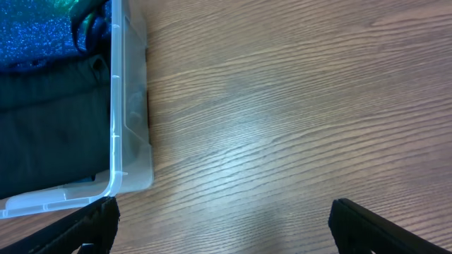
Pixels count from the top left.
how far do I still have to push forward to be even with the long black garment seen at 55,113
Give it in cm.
22.6 centimeters ahead.
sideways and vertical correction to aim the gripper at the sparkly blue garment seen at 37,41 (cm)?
Move 25.4 centimeters left and 4.7 centimeters up to align with the sparkly blue garment seen at 37,41.
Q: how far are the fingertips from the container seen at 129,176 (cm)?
Around 22.6 centimeters to the container seen at 129,176.
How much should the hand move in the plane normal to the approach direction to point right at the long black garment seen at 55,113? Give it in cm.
To line the gripper up with the long black garment seen at 55,113 in its own frame, it should move 24.0 centimeters left and 4.6 centimeters down.
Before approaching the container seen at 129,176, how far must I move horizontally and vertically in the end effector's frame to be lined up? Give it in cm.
The in-plane displacement from the gripper axis to the container seen at 129,176 amounts to 11.9 centimeters left and 10.5 centimeters down.
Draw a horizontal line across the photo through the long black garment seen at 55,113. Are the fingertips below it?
Yes.
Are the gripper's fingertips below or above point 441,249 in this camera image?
In the camera image, the gripper's fingertips are above point 441,249.
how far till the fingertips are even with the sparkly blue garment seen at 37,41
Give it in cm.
Approximately 25.2 centimeters.
